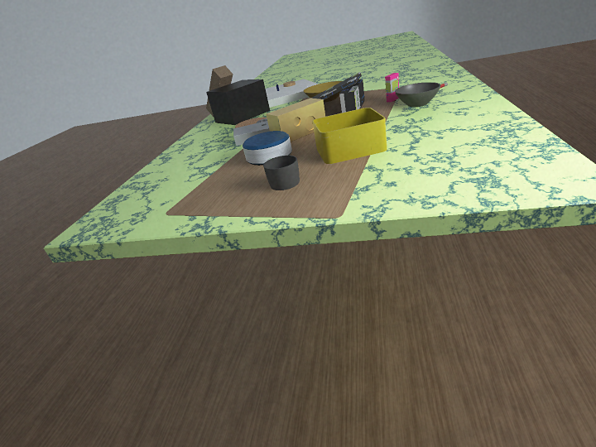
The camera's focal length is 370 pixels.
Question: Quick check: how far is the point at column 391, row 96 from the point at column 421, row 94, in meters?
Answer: 0.107 m

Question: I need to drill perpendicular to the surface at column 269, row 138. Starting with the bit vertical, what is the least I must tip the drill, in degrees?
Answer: 0°

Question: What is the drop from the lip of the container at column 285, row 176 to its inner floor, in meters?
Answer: 0.029 m

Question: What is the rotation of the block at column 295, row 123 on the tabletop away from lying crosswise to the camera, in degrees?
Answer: 36°

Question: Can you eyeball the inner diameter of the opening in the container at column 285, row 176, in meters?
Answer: 0.047 m

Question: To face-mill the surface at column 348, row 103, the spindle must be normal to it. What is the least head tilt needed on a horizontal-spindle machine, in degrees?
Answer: 0°

